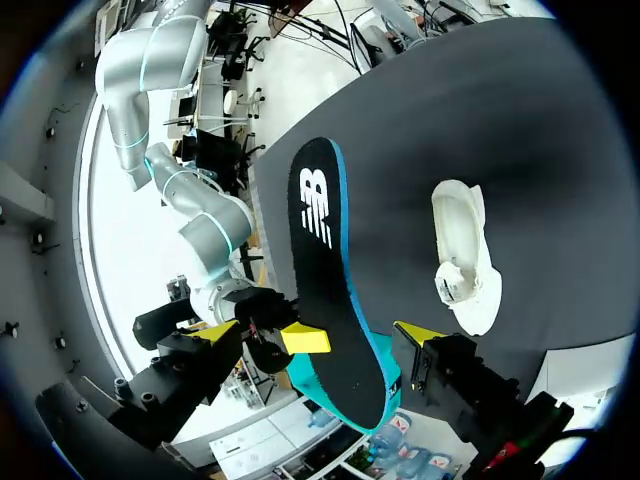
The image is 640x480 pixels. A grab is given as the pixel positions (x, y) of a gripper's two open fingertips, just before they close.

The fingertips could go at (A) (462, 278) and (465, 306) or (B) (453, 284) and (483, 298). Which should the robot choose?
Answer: A

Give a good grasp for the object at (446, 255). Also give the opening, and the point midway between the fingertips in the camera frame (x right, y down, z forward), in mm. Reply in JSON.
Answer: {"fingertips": [[438, 264], [488, 244]], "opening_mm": 90, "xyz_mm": [214, 15, 260]}

